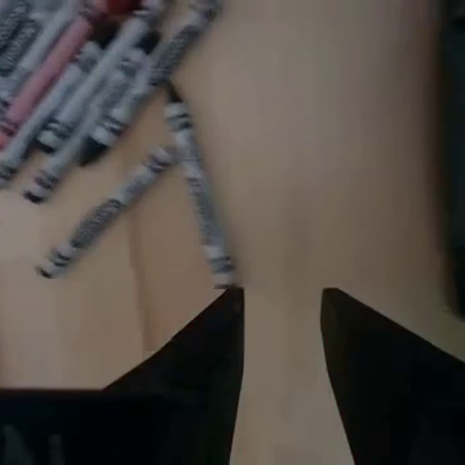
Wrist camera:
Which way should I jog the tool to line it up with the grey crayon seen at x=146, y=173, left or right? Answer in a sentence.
In this image, the grey crayon seen at x=146, y=173 sits on the gripper's left.
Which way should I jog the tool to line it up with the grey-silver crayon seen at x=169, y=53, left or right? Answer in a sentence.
In this image, the grey-silver crayon seen at x=169, y=53 sits on the gripper's left.
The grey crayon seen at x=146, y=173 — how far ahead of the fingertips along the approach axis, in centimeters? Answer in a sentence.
Along where the gripper points, the separation between its tips and the grey crayon seen at x=146, y=173 is 8.0 cm.
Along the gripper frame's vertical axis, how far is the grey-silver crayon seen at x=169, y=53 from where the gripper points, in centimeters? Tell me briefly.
Move the gripper 6.7 cm up.
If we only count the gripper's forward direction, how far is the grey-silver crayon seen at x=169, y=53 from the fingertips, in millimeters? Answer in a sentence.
Measured along the approach axis, the fingertips are short of the grey-silver crayon seen at x=169, y=53 by 89 mm.
